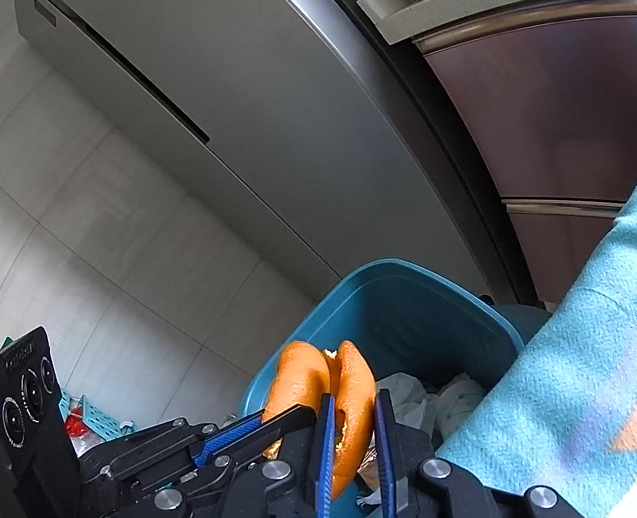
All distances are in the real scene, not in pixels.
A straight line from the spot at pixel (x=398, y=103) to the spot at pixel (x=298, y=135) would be 0.198 m long.
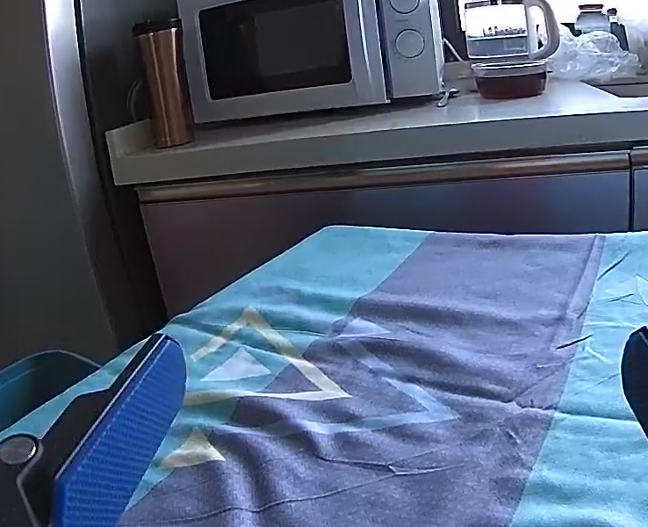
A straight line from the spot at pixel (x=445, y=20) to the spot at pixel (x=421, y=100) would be 0.365 m long.
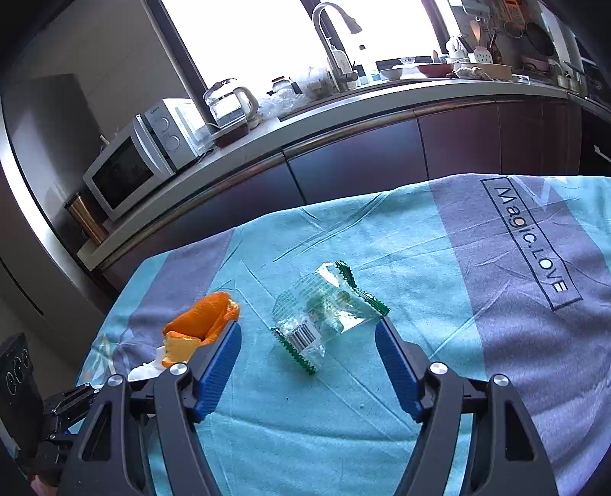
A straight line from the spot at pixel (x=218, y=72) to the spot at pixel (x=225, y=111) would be 0.340 m long.
